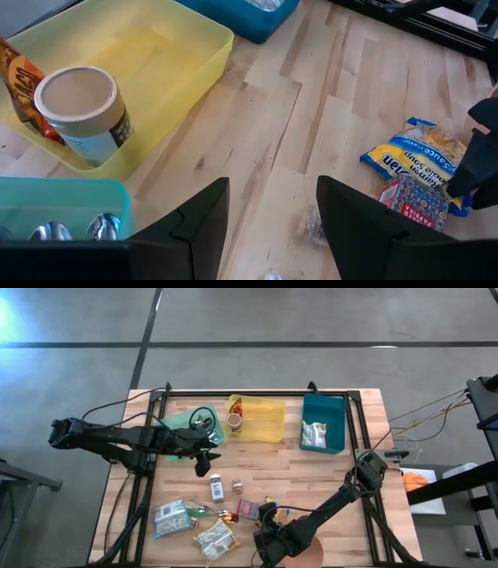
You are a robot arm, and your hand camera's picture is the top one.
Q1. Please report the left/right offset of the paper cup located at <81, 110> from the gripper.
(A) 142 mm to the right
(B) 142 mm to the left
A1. B

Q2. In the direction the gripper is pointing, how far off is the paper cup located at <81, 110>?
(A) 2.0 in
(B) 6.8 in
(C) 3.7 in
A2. C

